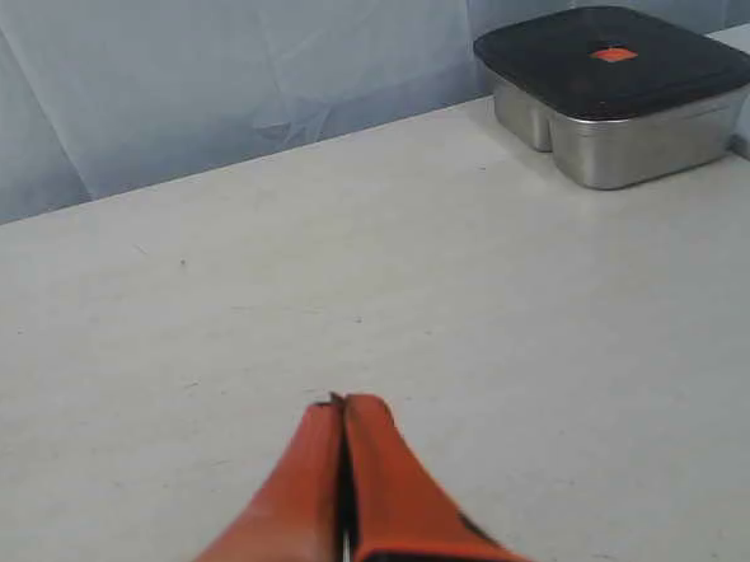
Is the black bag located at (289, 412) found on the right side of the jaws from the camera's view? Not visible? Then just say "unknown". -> unknown
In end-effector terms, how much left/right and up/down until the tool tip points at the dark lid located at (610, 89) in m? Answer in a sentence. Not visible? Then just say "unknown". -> To point right at the dark lid located at (610, 89), I need to shift 0.197 metres to the right and 0.042 metres up.
